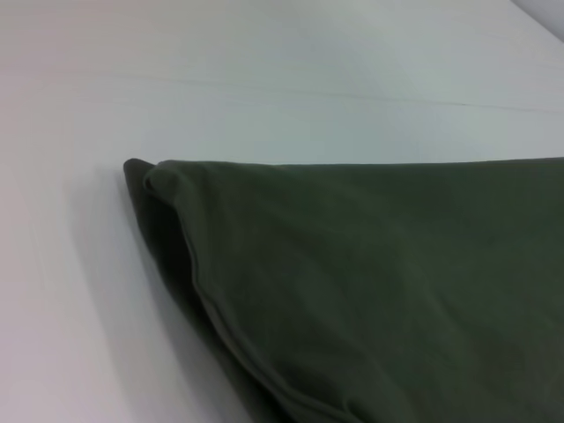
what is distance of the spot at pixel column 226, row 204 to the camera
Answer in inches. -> 11.8
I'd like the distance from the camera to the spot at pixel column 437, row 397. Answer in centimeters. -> 26.2
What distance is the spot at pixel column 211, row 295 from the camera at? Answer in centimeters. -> 25.0
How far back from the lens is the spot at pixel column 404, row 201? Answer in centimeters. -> 37.4
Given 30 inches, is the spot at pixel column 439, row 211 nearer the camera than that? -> yes
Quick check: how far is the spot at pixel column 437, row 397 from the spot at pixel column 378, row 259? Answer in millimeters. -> 84
